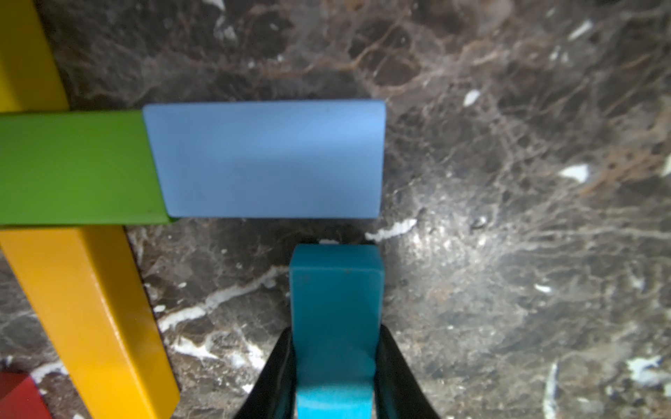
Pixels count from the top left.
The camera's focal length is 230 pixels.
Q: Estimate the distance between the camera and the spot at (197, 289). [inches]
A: Somewhere near 3.7 inches.
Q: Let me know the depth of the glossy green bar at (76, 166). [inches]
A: Approximately 2.5 inches.
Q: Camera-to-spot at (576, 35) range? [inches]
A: 2.4 inches, roughly.
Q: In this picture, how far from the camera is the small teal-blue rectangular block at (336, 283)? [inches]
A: About 2.8 inches.
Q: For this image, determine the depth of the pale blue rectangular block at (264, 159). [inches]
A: Roughly 2.4 inches.
